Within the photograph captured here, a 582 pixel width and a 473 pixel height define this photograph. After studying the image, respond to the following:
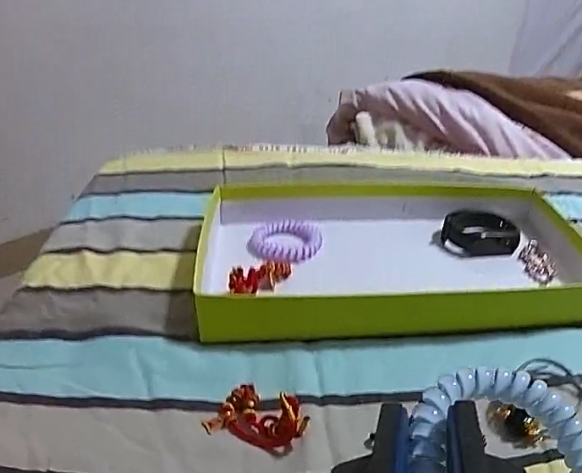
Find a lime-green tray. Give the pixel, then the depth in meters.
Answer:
(398,315), 0.301 meters

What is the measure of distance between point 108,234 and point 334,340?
0.724ft

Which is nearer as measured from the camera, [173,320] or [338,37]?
[173,320]

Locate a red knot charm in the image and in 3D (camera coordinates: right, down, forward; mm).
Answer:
(259,420), at (-19, 93, 257)

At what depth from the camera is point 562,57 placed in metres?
2.053

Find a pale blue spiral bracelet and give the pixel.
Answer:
[568,436]

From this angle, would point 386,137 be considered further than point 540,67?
No

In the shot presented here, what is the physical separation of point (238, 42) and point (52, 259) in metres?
1.130

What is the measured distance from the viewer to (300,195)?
429mm

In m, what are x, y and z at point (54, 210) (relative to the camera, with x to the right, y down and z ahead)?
(-0.657, -0.081, 1.328)

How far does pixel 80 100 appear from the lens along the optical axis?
1241mm

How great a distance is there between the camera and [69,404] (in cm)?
26.3

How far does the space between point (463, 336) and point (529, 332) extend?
0.159 feet

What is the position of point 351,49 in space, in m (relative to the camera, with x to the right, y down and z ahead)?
(0.166, -0.586, 1.556)

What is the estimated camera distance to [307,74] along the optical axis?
1.531 metres

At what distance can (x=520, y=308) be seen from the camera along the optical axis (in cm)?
30.4

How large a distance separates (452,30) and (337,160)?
141.8cm

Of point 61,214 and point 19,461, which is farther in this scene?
point 61,214

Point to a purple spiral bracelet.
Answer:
(287, 240)

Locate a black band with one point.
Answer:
(477, 233)

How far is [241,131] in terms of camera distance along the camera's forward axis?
1513 millimetres

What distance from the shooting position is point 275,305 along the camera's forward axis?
0.968ft
